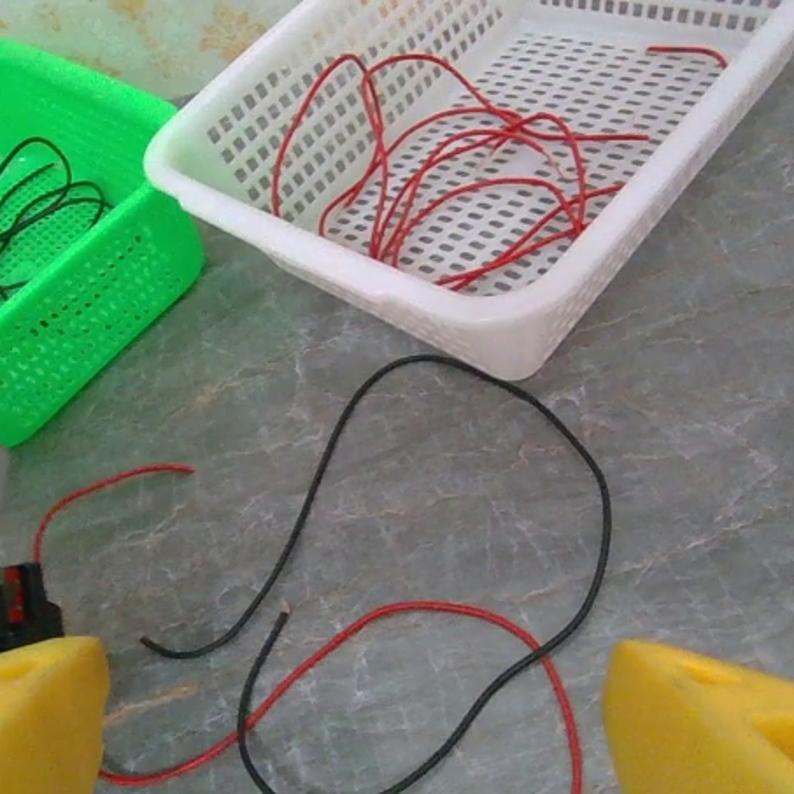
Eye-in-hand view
[request] Along the approach direction, how far must the gripper still advance to reach the green basket seen at (121, 283) in mm? Answer in a sentence.
[reply] The green basket seen at (121, 283) lies ahead of the gripper tips, along the gripper axis, by 335 mm.
[request] Sideways adjustment for the green basket seen at (121, 283) in mm? Answer in a sentence.
[reply] Relative to the jaws, the side-to-side position of the green basket seen at (121, 283) is 141 mm to the left.
